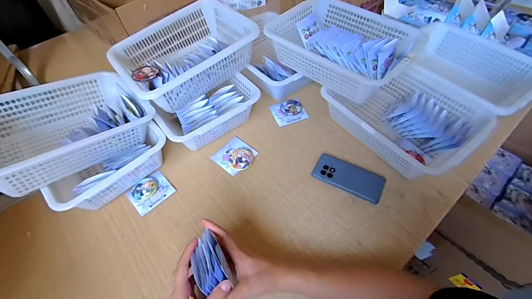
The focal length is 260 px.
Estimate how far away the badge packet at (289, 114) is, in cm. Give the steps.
Edges: (274, 117), (303, 107)
Physical span parallel to the image plane ≈ 8.9 cm
Apparent span = √((303 - 274)² + (117 - 107)²) = 31 px
Depth = focal length · physical span / apparent span = 260 · 8.9 / 31 = 74.6 cm
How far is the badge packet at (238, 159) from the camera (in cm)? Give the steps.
Edges: (222, 147), (248, 167)
Physical span parallel to the image plane ≈ 8.5 cm
Apparent span = √((248 - 222)² + (167 - 147)²) = 33 px
Depth = focal length · physical span / apparent span = 260 · 8.5 / 33 = 67.0 cm
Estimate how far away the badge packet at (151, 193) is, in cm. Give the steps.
Edges: (133, 206), (167, 179)
Physical span parallel to the image plane ≈ 10.4 cm
Apparent span = √((167 - 133)² + (206 - 179)²) = 43 px
Depth = focal length · physical span / apparent span = 260 · 10.4 / 43 = 62.9 cm
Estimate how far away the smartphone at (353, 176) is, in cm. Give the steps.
Edges: (316, 163), (382, 192)
Physical span parallel to the image plane ≈ 17.1 cm
Apparent span = √((382 - 316)² + (192 - 163)²) = 72 px
Depth = focal length · physical span / apparent span = 260 · 17.1 / 72 = 61.8 cm
